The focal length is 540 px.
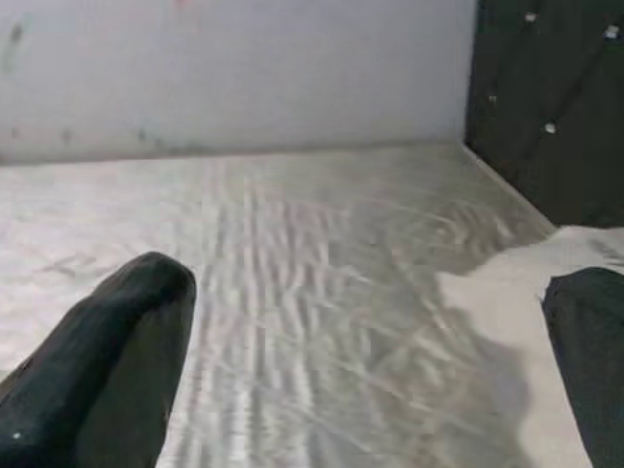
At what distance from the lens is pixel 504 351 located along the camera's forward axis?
0.565 metres

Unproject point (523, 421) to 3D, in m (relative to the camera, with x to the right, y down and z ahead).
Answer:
(0.204, 0.181, 0.503)

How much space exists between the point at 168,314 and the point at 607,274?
0.245 feet

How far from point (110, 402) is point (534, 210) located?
108.6 cm

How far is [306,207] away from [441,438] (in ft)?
1.983

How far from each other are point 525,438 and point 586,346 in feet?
1.523

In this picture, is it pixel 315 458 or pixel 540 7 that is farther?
pixel 540 7

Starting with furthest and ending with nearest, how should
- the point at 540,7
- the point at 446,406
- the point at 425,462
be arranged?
the point at 540,7 → the point at 446,406 → the point at 425,462

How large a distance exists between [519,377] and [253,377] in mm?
313

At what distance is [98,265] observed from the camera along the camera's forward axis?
912 mm

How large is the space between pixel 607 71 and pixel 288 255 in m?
0.581

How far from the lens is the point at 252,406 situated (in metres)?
0.620

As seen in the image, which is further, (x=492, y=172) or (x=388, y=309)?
(x=492, y=172)

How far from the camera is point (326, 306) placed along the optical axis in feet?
2.605

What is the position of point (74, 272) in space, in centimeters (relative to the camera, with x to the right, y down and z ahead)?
(-39.0, 6.4, 89.8)

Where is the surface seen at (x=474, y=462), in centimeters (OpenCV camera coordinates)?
(17.0, 23.8, 54.4)

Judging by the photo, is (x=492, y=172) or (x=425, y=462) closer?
(x=425, y=462)

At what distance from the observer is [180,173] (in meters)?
1.273

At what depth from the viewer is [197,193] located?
117.0 cm

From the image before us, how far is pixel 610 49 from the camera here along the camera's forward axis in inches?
32.25

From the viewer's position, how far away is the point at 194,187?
120.0 centimetres

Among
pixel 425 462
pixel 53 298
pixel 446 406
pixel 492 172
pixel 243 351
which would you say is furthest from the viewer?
pixel 492 172

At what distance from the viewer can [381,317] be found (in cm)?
76.9
